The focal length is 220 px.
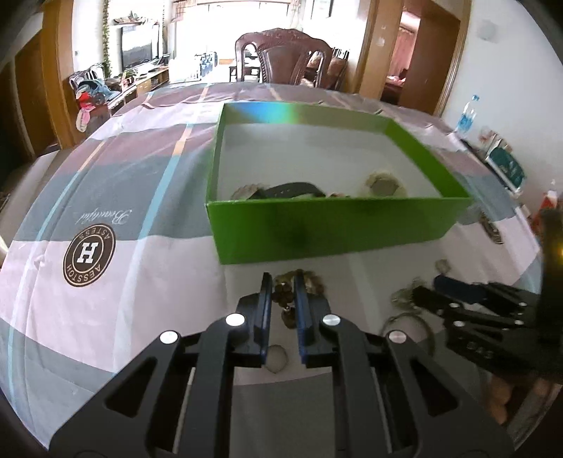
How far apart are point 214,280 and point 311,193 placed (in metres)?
0.12

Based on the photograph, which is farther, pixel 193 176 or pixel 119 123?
pixel 119 123

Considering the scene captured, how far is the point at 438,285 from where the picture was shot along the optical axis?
0.554ft

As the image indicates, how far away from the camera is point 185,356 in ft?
0.20

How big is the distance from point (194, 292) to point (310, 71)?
2899 millimetres

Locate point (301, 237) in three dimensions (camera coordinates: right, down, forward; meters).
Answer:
(0.015, 0.011, 0.168)

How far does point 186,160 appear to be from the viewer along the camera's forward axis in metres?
0.28

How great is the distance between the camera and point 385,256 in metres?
0.21

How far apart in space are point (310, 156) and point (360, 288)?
0.20 m

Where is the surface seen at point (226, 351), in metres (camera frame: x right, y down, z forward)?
(-0.018, 0.042, 0.060)

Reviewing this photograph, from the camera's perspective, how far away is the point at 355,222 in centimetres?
16.6

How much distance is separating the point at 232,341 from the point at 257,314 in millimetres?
18

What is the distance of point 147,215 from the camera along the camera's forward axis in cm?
20.7

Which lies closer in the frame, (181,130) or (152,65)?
(181,130)

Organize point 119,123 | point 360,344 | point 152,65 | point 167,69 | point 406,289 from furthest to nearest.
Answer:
point 167,69 > point 152,65 > point 119,123 > point 406,289 > point 360,344

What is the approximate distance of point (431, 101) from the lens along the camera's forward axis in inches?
81.32

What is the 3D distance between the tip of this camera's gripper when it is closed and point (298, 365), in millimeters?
70

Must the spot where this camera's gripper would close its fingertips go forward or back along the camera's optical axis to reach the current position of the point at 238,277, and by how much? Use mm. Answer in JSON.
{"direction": "forward", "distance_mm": 46}

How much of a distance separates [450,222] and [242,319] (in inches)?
10.08

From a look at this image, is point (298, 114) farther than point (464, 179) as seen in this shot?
No

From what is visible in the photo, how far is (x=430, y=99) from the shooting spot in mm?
2069

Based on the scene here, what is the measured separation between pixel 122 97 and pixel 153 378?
3.49 metres

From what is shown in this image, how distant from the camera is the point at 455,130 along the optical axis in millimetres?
634

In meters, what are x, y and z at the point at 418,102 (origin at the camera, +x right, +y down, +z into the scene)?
(1.967, -1.738, 2.297)

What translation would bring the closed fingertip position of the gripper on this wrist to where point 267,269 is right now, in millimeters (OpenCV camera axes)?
(-12, 5, 54)

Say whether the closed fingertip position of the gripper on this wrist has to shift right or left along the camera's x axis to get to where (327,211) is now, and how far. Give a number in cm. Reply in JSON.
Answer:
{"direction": "right", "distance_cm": 3.2}

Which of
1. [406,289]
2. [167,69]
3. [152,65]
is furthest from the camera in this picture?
[167,69]
